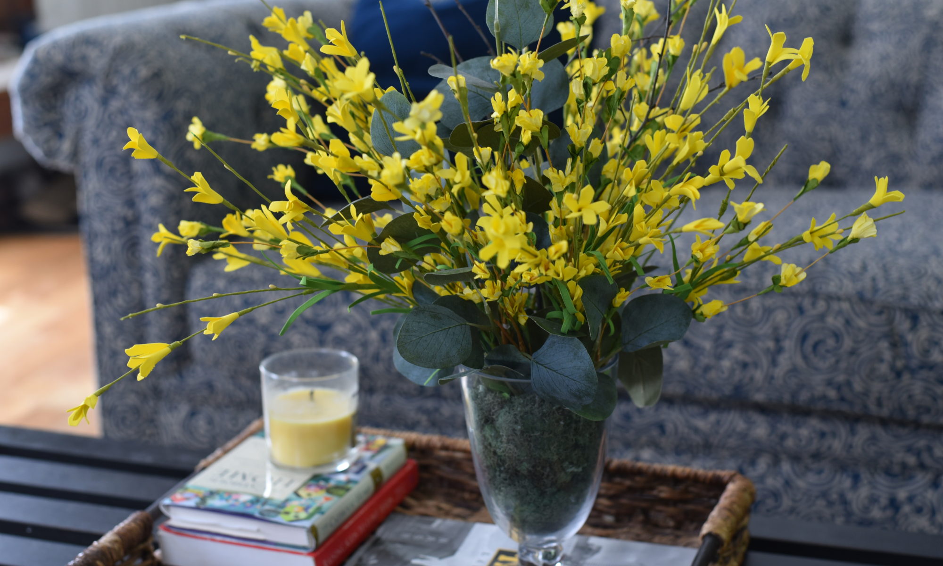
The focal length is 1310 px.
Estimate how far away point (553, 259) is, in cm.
83.5
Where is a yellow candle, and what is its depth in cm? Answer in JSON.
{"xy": [310, 426], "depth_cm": 112.6}
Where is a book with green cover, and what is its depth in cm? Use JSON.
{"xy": [279, 493], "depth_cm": 110.0}
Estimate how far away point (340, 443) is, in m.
1.145
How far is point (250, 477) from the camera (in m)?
1.131
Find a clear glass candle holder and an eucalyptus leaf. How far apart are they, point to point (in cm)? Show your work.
Clear glass candle holder: pixel (310, 408), depth ≈ 113.8 cm
Eucalyptus leaf: pixel (564, 372), depth ≈ 88.9 cm
Offset across the image ≈ 20.8 cm
Depth offset = 113.8 − 88.9 = 24.9 cm
Total distance = √(offset across the image² + depth offset²) = √(20.8² + 24.9²) = 32.4 cm
